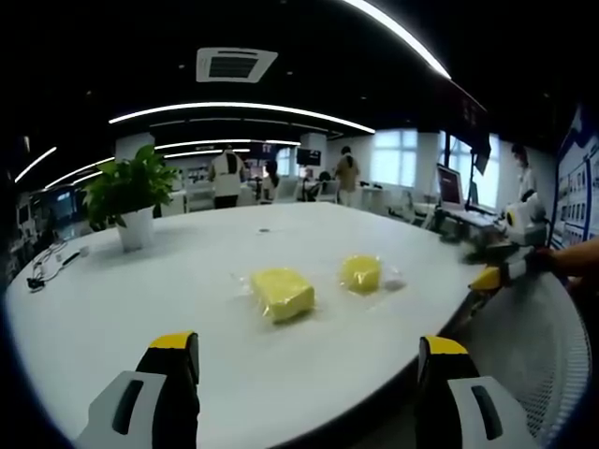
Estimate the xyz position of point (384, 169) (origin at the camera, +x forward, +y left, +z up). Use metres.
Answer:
(4.972, -2.050, 2.088)

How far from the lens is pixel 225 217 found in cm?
86.4

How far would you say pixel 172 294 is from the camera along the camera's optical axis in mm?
293

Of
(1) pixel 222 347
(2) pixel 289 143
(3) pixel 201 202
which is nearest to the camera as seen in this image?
(1) pixel 222 347

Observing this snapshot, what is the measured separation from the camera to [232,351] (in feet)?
0.672

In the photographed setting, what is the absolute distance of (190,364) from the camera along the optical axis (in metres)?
0.072

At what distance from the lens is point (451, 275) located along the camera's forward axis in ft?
1.335

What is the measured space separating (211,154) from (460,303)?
6930 mm

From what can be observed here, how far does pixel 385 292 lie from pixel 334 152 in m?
6.511

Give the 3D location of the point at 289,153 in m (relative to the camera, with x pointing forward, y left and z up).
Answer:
(5.955, 0.671, 2.958)

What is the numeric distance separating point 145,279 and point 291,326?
0.343m

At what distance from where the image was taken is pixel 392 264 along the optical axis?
18.35 inches

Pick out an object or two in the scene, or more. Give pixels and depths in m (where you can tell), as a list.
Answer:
- square block [282,292]: 0.268 m
- worktop [112,300]
- plant [128,192]

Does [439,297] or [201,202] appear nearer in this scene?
[439,297]

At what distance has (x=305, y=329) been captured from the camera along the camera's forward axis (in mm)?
256

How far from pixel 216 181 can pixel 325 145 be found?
15.331ft

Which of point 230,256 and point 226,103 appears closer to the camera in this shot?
point 230,256

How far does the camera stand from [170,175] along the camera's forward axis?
1.798ft
